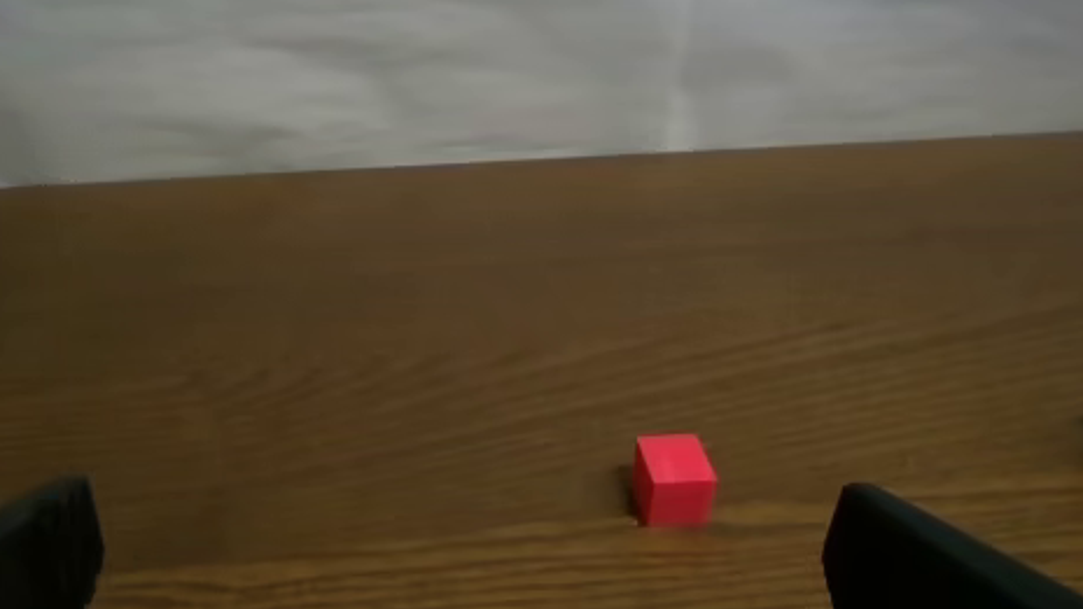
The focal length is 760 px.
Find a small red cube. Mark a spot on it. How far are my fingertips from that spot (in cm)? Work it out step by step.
Where the fingertips would meet: at (454, 528), depth ≈ 9.6 cm
Small red cube: at (673, 470), depth ≈ 30.8 cm
Ahead = object depth - fingertip depth = 30.8 - 9.6 = 21.2 cm
Right of the fingertips ≈ 9.0 cm
Down from the fingertips ≈ 5.5 cm
Distance = √(ahead² + right² + down²) = √(21.2² + 9.0² + 5.5²) = 23.7 cm
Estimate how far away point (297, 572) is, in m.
0.297
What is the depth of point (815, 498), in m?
0.327
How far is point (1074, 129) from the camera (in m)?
0.714
